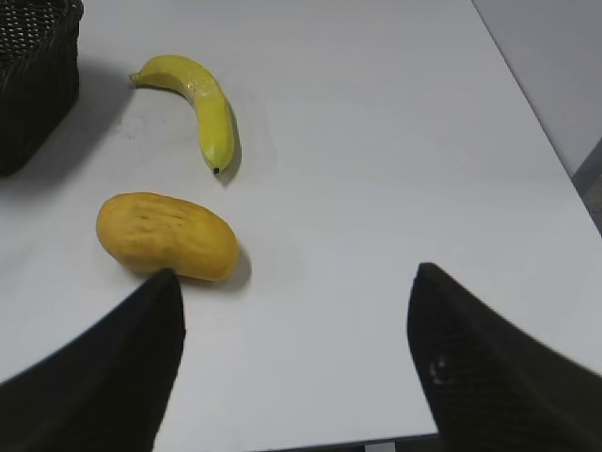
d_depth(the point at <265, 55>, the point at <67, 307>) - 180 mm
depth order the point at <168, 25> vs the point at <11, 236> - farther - The point at <168, 25>
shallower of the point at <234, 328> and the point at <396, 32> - The point at <234, 328>
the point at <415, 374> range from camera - 327 mm
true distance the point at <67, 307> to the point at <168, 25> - 372 mm
